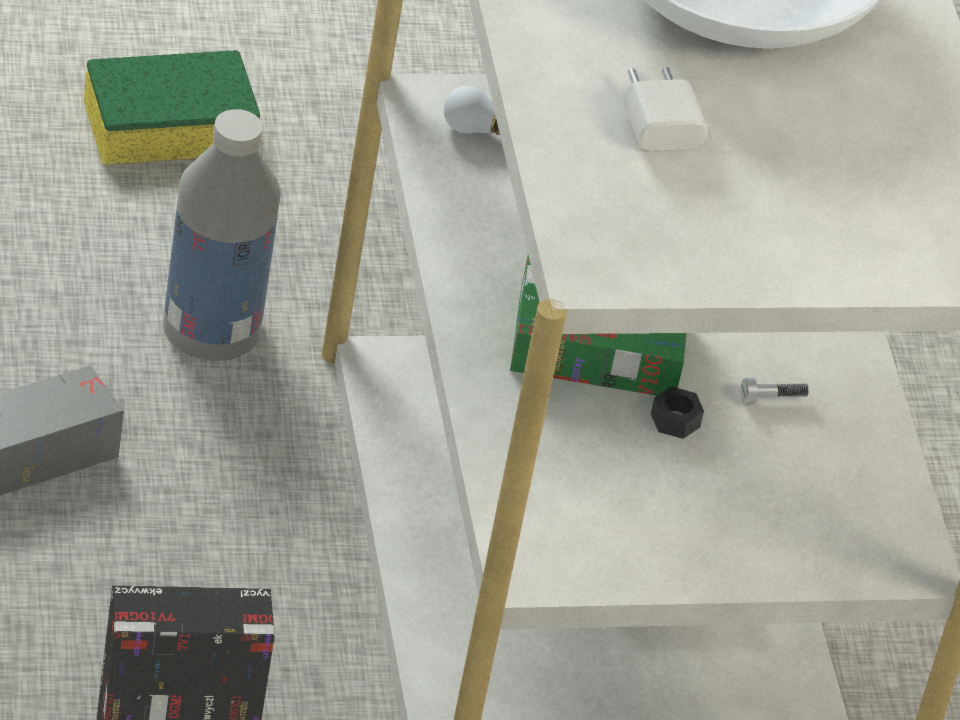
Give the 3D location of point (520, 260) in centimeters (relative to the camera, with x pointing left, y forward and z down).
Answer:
(-2.4, 258.2, -5.9)

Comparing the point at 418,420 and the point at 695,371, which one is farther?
the point at 418,420

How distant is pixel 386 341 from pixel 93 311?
193mm

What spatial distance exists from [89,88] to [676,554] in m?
0.726

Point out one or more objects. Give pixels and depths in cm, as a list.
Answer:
- charger [664, 113]: 231.3 cm
- bolt [770, 390]: 251.6 cm

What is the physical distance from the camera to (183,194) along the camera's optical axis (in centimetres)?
276.1

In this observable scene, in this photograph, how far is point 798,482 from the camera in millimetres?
2480

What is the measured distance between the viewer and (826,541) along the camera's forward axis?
2.449 m

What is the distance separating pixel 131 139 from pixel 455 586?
439mm

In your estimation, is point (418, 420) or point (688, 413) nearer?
point (688, 413)

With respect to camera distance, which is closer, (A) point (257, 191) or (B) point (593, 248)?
(B) point (593, 248)

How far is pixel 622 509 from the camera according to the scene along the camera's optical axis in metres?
2.445

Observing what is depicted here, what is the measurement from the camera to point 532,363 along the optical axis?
88.21 inches

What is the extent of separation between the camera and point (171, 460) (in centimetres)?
276.4

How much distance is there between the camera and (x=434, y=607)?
268.1 cm

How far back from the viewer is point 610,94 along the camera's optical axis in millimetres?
2350

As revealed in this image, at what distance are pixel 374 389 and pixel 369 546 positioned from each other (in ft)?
0.414

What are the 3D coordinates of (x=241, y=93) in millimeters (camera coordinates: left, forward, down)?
(162, 2971, -181)
